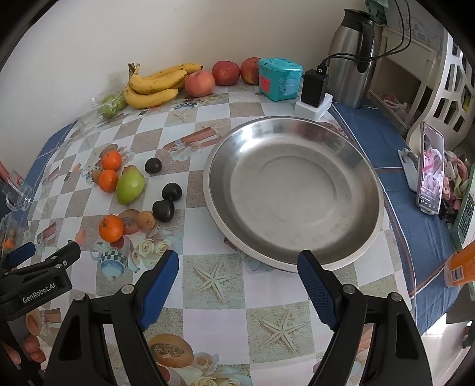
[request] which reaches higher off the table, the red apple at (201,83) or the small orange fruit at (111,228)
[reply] The red apple is taller.
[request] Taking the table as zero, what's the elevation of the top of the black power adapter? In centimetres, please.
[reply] Its top is 10.5 cm up.
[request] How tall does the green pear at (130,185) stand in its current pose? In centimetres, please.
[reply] It stands 3.3 cm high.
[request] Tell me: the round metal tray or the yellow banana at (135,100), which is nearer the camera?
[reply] Closer: the round metal tray
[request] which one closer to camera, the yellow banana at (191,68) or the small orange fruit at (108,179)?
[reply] Going with the small orange fruit.
